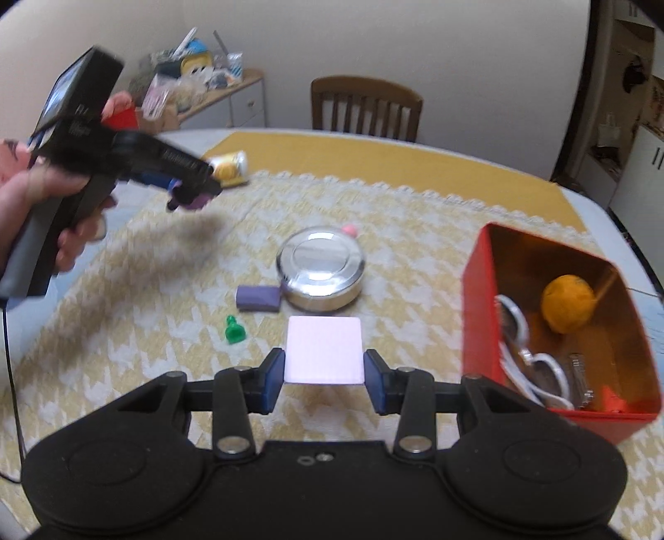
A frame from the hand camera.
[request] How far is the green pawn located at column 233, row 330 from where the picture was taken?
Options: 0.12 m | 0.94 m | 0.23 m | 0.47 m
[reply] 0.23 m
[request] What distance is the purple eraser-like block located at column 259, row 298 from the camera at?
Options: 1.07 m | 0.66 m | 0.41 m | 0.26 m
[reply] 0.26 m
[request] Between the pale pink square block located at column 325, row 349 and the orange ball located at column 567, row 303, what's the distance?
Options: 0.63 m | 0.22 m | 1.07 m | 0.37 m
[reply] 0.22 m
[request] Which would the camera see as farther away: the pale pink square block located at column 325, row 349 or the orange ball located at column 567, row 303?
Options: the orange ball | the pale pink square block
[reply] the orange ball
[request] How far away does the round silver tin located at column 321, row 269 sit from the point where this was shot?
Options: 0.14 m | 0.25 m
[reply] 0.25 m
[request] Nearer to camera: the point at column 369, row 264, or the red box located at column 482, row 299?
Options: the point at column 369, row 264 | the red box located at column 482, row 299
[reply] the red box located at column 482, row 299
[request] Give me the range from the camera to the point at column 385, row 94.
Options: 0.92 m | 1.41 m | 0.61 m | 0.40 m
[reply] 0.92 m
